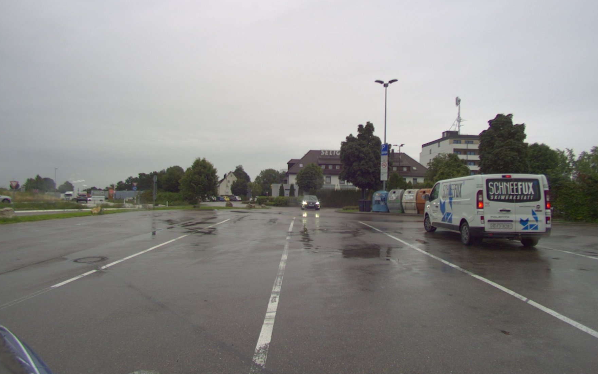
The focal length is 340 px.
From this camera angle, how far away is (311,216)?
107 feet

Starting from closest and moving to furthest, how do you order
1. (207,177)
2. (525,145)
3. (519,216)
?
(519,216), (525,145), (207,177)

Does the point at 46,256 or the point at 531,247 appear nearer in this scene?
the point at 46,256

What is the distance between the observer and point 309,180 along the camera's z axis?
59.6 metres

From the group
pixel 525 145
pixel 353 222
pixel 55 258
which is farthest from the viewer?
pixel 525 145

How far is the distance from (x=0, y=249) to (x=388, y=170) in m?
23.6

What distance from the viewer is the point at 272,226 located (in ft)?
50.0

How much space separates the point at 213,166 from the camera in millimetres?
37654

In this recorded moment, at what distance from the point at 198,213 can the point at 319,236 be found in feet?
55.0

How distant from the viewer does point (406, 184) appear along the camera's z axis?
2614 cm

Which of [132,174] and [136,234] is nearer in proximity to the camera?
[136,234]

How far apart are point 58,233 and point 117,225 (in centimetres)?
346

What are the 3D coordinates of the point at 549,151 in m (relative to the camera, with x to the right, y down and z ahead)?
(40.17, -5.48, 54.92)

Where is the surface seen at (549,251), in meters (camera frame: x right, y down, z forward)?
(6.03, 1.52, 8.25)

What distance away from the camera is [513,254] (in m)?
8.34

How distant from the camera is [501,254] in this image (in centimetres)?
841

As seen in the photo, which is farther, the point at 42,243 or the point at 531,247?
the point at 42,243

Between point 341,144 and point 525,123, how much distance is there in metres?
14.0

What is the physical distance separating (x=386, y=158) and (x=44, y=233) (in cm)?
2245

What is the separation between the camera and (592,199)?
58.4ft

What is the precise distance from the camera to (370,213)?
25.0 metres

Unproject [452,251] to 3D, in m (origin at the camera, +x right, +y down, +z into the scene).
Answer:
(4.85, 1.98, 10.78)

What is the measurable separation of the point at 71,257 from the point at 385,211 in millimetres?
21008
